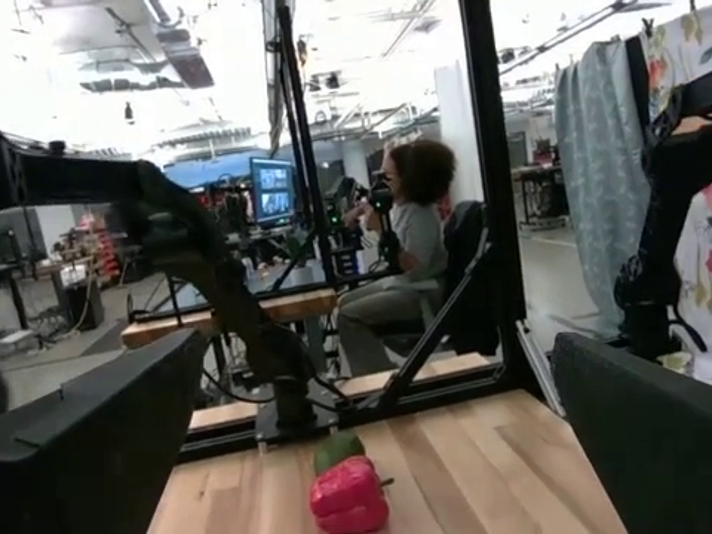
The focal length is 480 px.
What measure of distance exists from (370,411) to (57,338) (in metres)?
5.257

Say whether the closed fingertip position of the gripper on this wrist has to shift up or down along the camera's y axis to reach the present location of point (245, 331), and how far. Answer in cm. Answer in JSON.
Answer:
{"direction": "down", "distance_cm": 6.7}

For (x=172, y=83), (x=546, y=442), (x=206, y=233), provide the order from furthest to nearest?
(x=172, y=83), (x=546, y=442), (x=206, y=233)

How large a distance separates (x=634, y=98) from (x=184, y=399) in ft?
9.554

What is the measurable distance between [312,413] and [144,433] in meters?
0.675

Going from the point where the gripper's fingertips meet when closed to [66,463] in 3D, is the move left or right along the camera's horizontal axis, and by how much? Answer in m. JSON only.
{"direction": "left", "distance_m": 0.044}

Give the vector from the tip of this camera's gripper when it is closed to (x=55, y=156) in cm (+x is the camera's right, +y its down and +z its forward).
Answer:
(-21.0, -9.4, 20.7)

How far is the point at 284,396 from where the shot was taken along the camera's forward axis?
0.712 metres

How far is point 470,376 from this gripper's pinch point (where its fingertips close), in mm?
723

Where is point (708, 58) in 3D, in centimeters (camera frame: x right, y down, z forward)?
(152.2, -90.1, 209.9)

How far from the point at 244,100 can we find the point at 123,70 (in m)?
1.164

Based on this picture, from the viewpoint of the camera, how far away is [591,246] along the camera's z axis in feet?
9.547

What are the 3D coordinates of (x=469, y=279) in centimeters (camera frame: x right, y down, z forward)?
(17.0, 1.9, 72.7)

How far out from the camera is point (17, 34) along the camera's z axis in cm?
385.8

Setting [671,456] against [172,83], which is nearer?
[671,456]

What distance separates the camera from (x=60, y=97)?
14.904ft

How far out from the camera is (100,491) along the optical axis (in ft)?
0.221

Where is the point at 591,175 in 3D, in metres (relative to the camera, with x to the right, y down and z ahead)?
(1.336, -0.518, 2.755)

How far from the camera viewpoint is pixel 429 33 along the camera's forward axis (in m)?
4.846

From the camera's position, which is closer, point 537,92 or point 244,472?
point 244,472

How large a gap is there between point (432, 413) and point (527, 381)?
15.8 centimetres

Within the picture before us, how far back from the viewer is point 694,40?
7.068 feet

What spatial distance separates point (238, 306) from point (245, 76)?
478.3 cm

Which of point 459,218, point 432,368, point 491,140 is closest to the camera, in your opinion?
point 491,140

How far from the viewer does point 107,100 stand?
183.23 inches

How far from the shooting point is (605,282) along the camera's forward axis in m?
2.818
